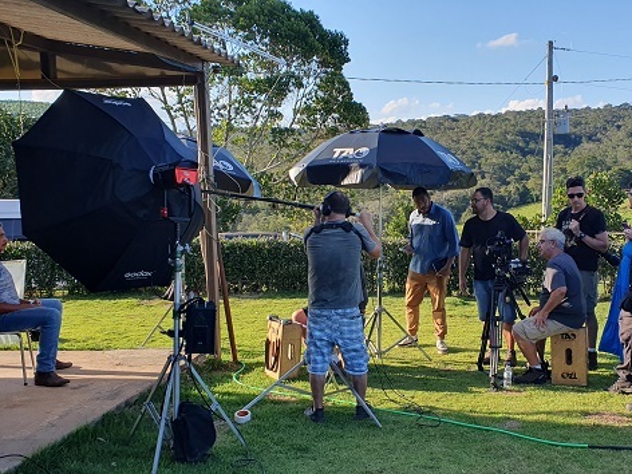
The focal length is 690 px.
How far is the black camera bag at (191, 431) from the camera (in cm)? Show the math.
Opposite edges: (192, 401), (192, 463)
Real size ~ 36.7 cm
Apparent size = 463 - 401 = 62 px
Distance from the camera = focal length * real size / apparent size = 690 * 36.7 / 62 = 408.4 cm
